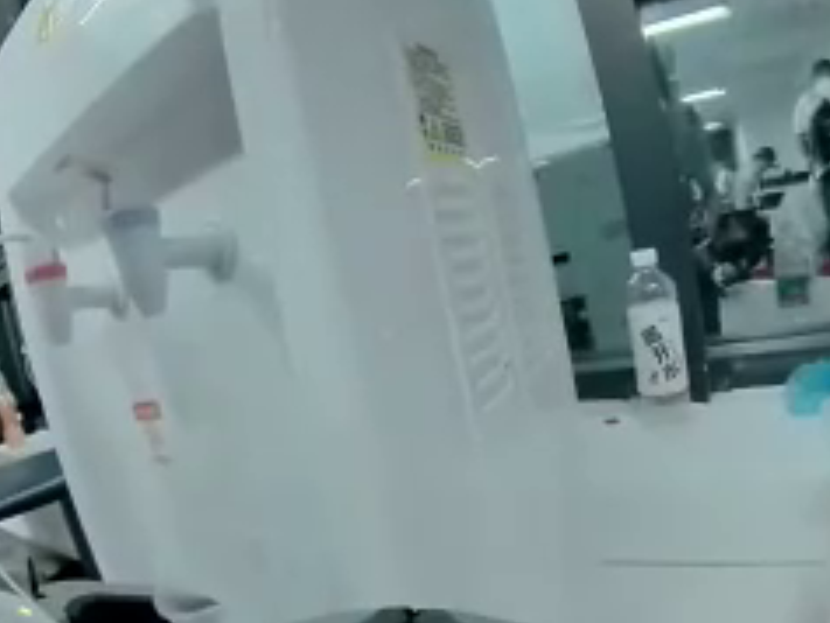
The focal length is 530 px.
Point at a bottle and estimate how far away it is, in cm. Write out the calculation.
Pixel: (653, 306)
Edge pixels: (646, 249), (663, 402)
Size in pixels = √((663 − 646)² + (402 − 249)²) = 154 px
True size ≈ 18.6 cm
Depth = focal length × true size / size in pixels = 530 × 18.6 / 154 = 64.0 cm
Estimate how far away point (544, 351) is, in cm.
37.2
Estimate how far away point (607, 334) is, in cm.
96.5
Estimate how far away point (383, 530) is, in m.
0.20
